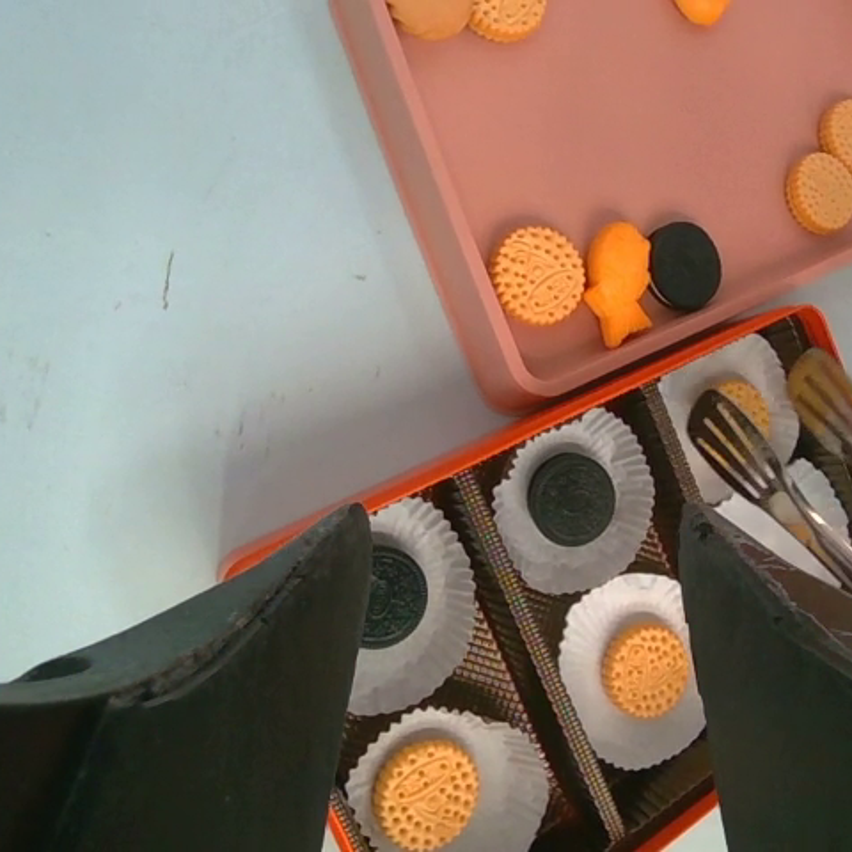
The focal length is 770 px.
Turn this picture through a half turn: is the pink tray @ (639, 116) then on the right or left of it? left
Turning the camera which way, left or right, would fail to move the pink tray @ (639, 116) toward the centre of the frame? left
